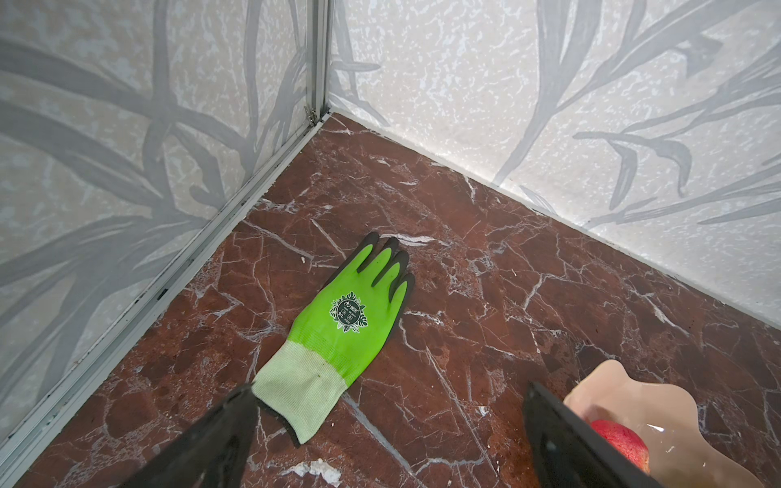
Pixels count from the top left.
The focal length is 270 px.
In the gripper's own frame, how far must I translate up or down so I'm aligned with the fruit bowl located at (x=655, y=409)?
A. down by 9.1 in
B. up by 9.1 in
A. down by 9.1 in

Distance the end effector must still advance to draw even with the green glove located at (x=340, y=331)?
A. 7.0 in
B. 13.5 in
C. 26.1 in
A. 7.0 in

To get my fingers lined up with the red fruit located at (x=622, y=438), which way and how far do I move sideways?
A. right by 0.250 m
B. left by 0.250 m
A. right by 0.250 m

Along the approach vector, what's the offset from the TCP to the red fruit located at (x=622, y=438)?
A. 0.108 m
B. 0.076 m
A. 0.108 m

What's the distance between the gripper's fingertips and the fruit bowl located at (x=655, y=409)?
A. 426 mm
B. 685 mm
A. 426 mm

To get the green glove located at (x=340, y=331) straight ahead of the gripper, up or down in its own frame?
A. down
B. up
A. down

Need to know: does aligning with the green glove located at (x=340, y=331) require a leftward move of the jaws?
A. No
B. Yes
B. Yes

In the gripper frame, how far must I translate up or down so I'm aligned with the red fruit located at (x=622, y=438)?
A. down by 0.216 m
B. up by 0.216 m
A. down by 0.216 m

